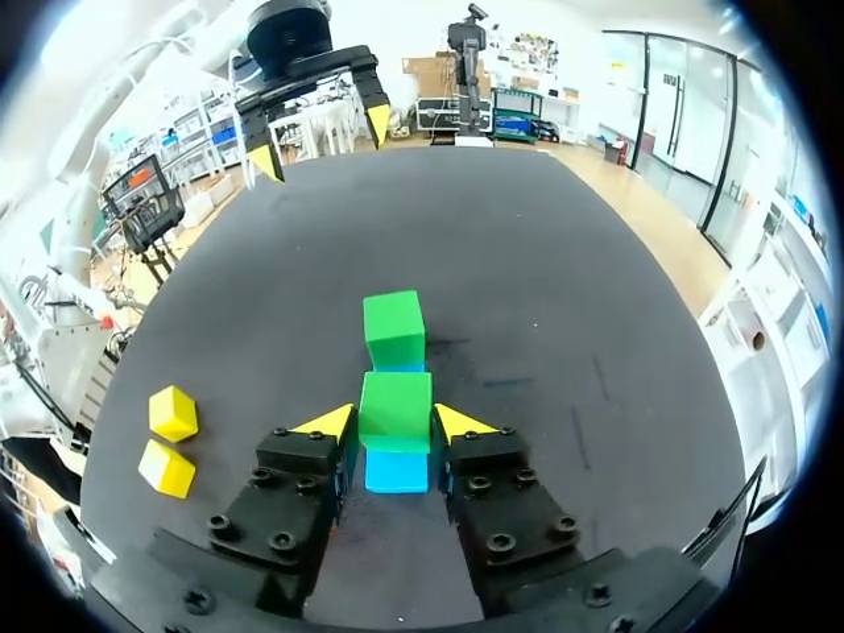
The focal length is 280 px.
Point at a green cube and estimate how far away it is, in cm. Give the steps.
Pixel: (393, 326)
Edge pixels: (366, 335), (423, 326)
Span in the image = √((423 - 366)² + (335 - 326)²) = 58 px
Physical span ≈ 2.9 cm
Distance = focal length × physical span / span in the image = 280 × 2.9 / 58 = 14.0 cm
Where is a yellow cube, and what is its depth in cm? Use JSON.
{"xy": [180, 416], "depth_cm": 14.1}
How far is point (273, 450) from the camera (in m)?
0.066
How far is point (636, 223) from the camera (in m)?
1.663
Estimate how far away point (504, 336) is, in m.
0.199
